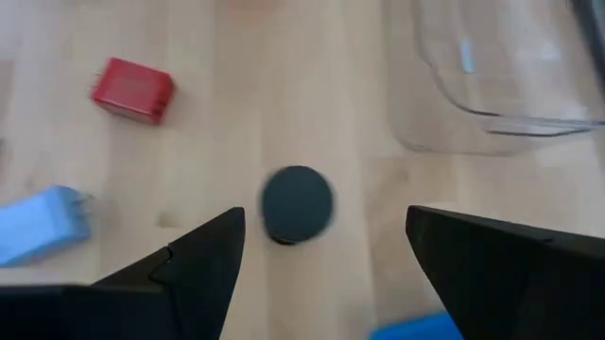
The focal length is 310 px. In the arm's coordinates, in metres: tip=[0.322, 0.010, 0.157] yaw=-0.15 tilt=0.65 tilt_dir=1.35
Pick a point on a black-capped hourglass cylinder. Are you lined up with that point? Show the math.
Black-capped hourglass cylinder: at (297, 204)
Going straight down, the gripper lands at: (313, 237)
Offset right in the picture ≈ -0.010 m
Offset up in the picture ≈ 0.019 m
Picture right, in the arm's axes = (cos(yaw), sin(yaw)) = (cos(-0.15), sin(-0.15)) = (0.989, -0.149)
Picture up, in the arm's axes = (-sin(yaw), cos(yaw)) = (0.149, 0.989)
Move = offset right * picture right + offset up * picture up = -0.010 * (0.989, -0.149) + 0.019 * (0.149, 0.989) = (-0.007, 0.020) m
Goal = tip + move = (0.322, 0.010) + (-0.007, 0.020) = (0.315, 0.030) m
Distance to move = sqrt((-0.007)^2 + 0.020^2) = 0.021 m
Lined up (within 0.02 m)? 0.021 >= 0.02, so no
